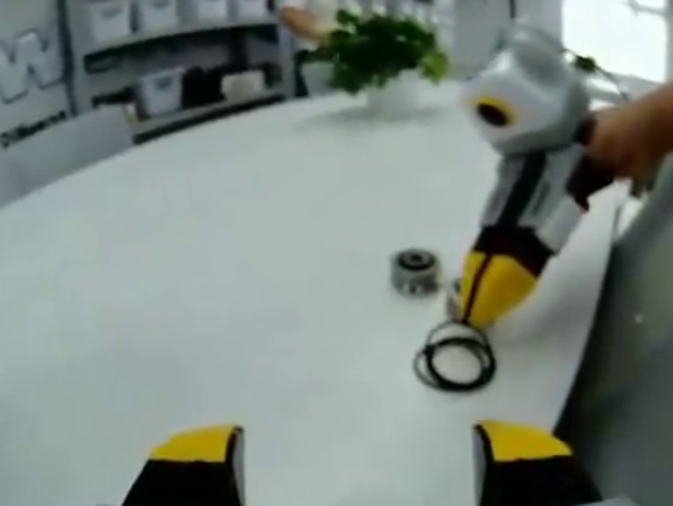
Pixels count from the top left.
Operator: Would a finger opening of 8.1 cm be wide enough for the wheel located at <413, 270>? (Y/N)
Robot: Y
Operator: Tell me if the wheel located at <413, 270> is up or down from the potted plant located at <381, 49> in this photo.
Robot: Down
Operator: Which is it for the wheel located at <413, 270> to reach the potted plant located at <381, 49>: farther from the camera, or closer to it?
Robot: Farther
